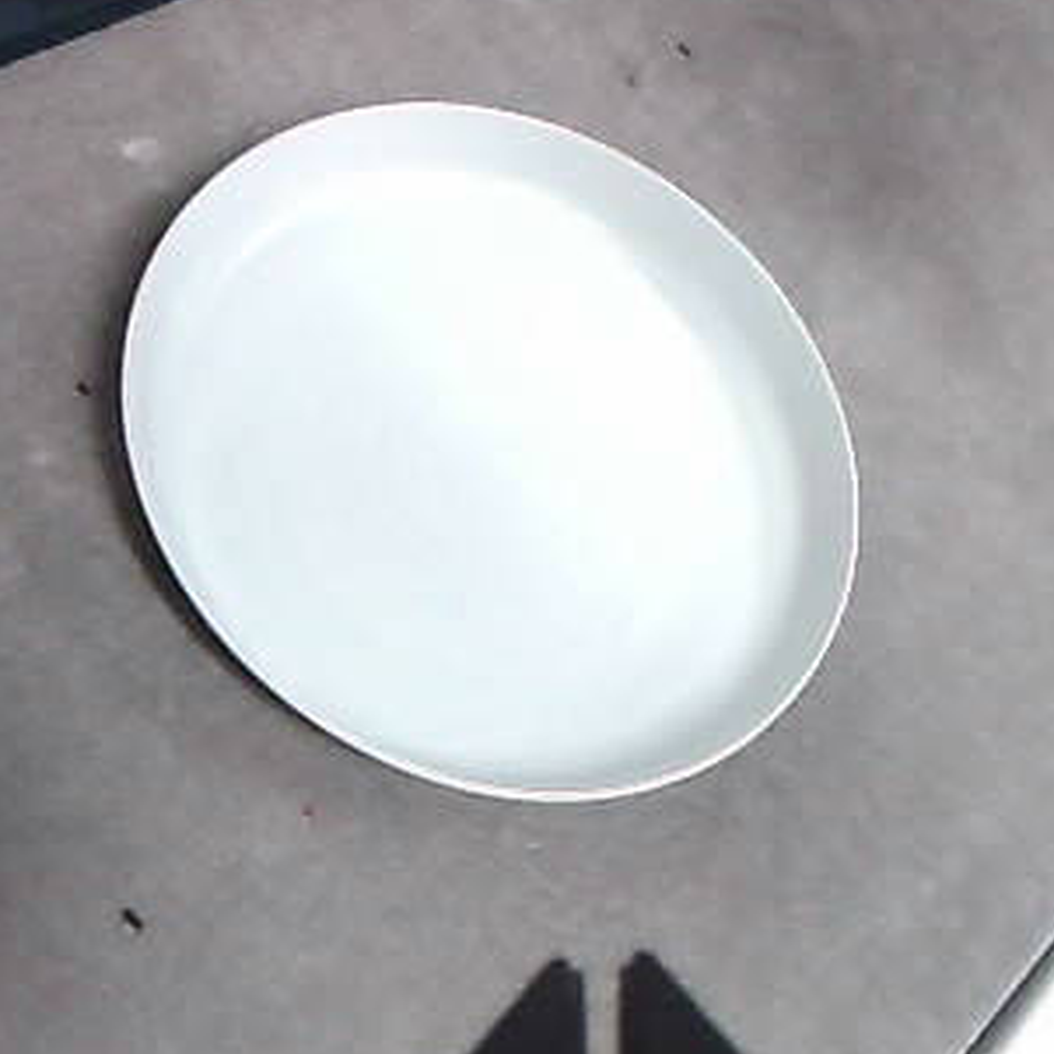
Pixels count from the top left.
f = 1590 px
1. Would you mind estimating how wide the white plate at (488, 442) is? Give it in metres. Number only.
0.188
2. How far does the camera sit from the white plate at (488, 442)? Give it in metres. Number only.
0.399
